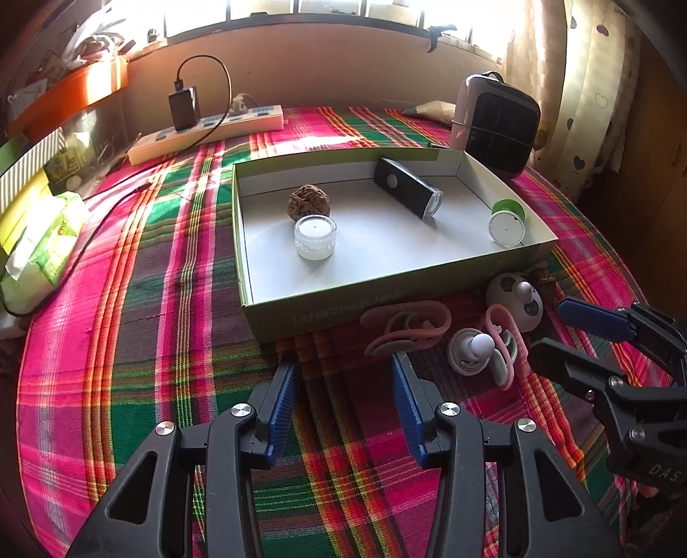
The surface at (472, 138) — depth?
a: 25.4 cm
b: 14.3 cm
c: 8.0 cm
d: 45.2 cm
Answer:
a
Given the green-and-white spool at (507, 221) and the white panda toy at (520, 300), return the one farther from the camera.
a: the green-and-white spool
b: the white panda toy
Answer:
a
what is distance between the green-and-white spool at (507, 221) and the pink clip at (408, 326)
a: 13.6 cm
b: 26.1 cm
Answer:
a
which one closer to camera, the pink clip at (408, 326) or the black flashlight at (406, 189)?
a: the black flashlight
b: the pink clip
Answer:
b
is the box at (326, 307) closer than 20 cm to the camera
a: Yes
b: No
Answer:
a
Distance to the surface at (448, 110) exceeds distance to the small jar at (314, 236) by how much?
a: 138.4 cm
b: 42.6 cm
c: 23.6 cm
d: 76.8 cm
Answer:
c
